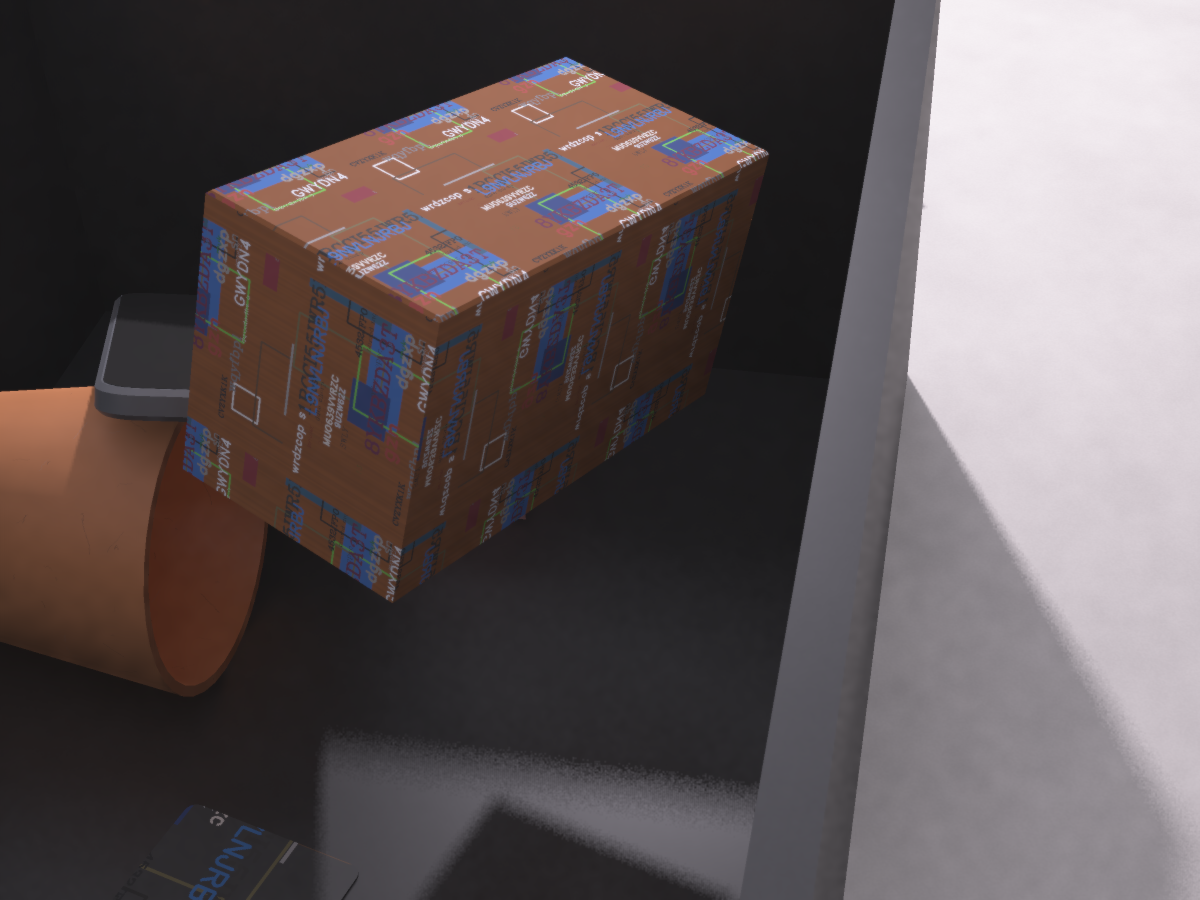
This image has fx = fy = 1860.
Tell me how far into the scene the box @ [460, 314] sits, measured from the camera. (in inches)
=> 14.4
What's the distance to the point at [266, 59] from the camera position in inches?
=> 23.4
Where along the depth axis is the point at [229, 13], counting from the camera in inches?
=> 23.1
Work out how far the point at [1055, 469] is from the camera's viewpoint. (in inches)
=> 23.5
Could you estimate how far the point at [633, 296] is from the camera in inches?
=> 16.9
What depth would a depth sensor at the camera report for the point at [632, 435] in inches?
=> 18.4
